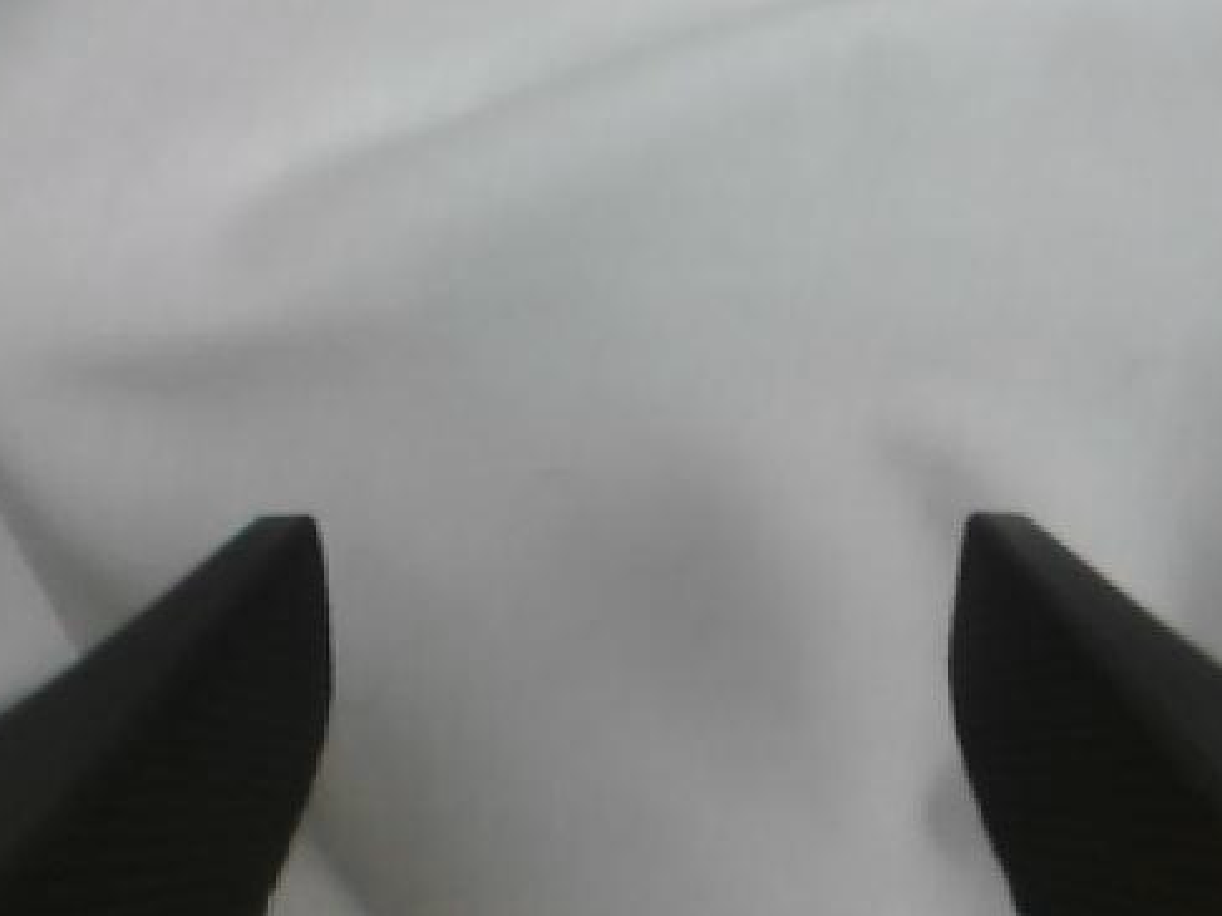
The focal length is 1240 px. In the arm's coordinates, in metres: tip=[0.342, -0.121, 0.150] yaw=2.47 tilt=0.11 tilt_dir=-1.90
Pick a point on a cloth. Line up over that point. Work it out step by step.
Cloth: pixel (631, 176)
Spot straight below the gripper: (661, 435)
Error right in the image ≈ -0.004 m
Error up in the image ≈ 0.032 m
Image right, in the arm's axes = (cos(yaw), sin(yaw)) = (cos(2.47), sin(2.47)) = (-0.783, 0.622)
Image up, in the arm's axes = (-sin(yaw), cos(yaw)) = (-0.622, -0.783)
Move = error right × image right + error up × image up = -0.004 × (-0.783, 0.622) + 0.032 × (-0.622, -0.783) = (-0.017, -0.028) m
Target = tip + move = (0.342, -0.121) + (-0.017, -0.028) = (0.325, -0.149) m
Length of the move = √((-0.017)² + (-0.028)²) = 0.033 m
Lined up before moving (within 0.02 m)? 0.033 ≥ 0.02, so no
